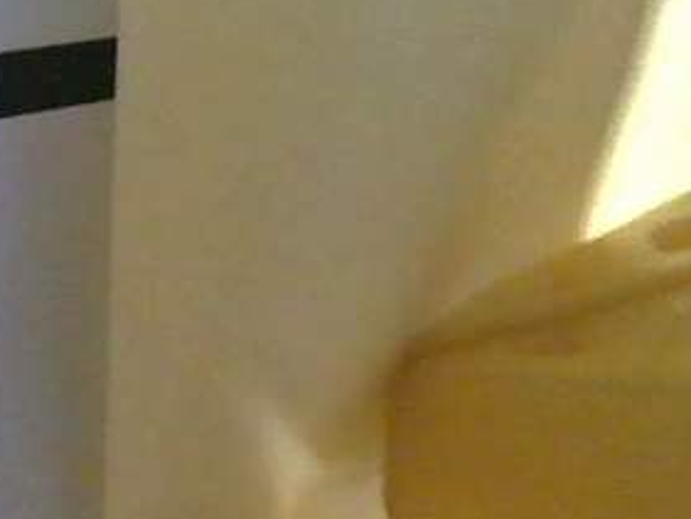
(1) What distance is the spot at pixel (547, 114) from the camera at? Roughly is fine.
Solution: The camera is 10 centimeters from the spot at pixel (547, 114).
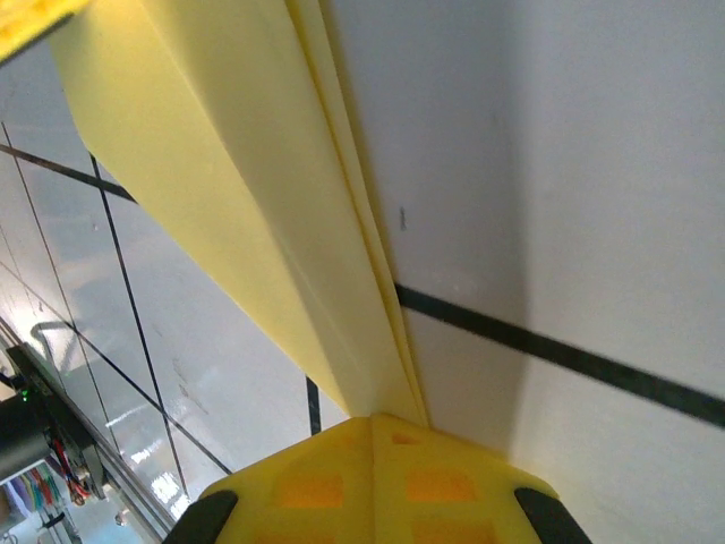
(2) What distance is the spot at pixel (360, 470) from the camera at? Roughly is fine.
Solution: The camera is 7 centimeters from the spot at pixel (360, 470).
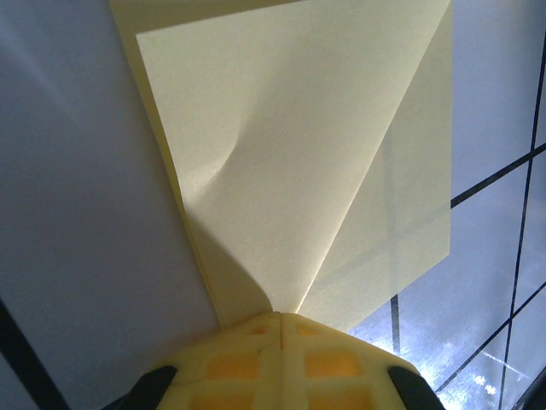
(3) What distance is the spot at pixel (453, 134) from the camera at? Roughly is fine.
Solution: The camera is 12 centimeters from the spot at pixel (453, 134).
